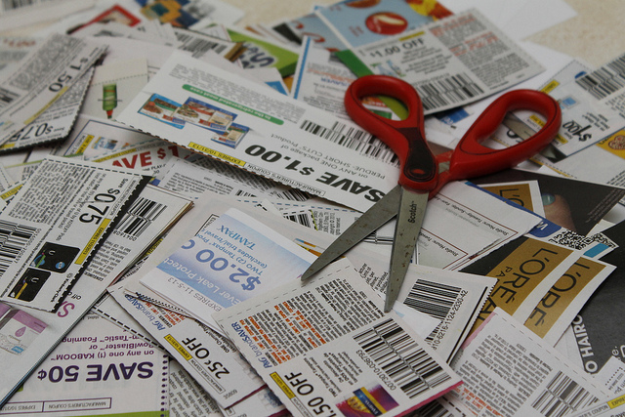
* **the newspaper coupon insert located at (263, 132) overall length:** 158 mm
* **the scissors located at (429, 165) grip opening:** 76 mm
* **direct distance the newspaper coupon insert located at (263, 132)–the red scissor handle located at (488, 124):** 133 mm
